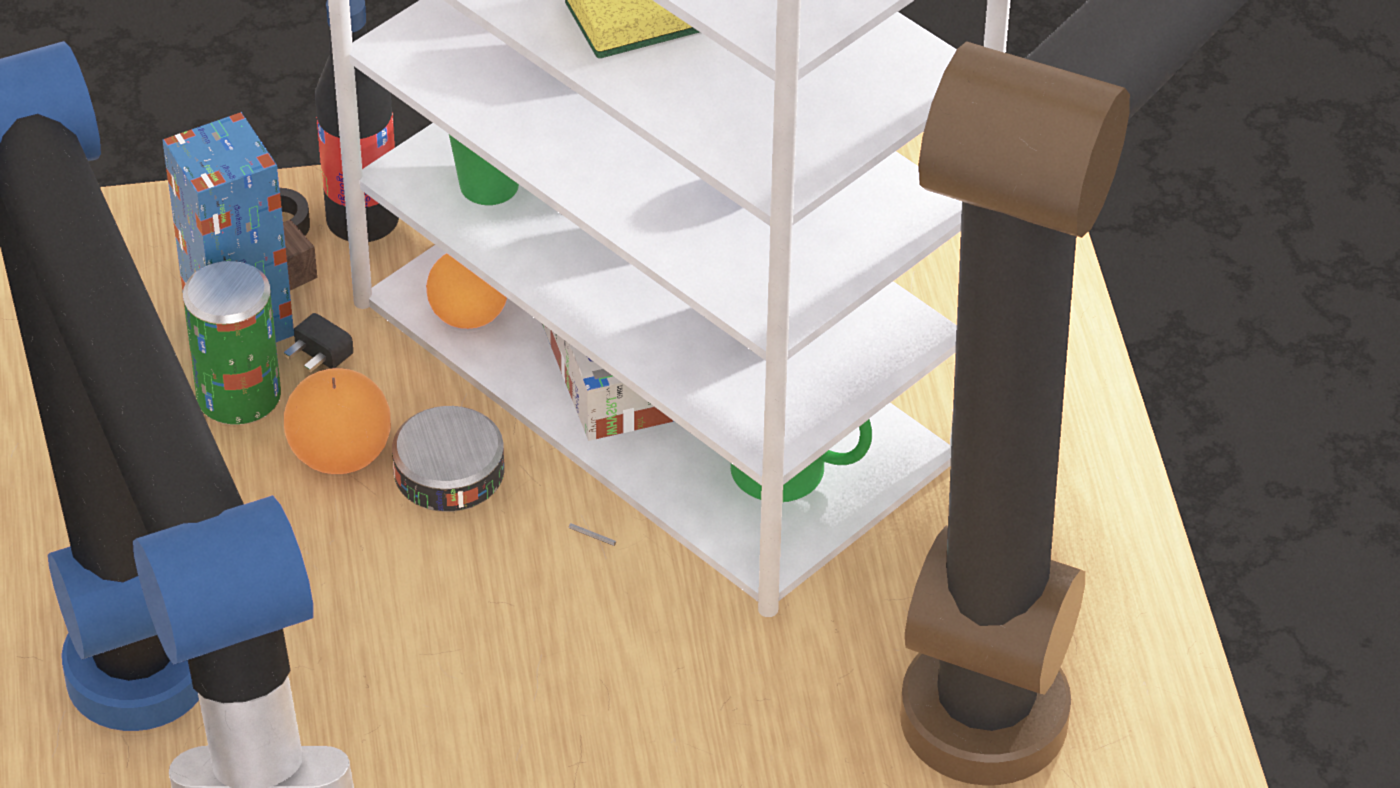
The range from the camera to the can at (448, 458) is 2.9 metres.
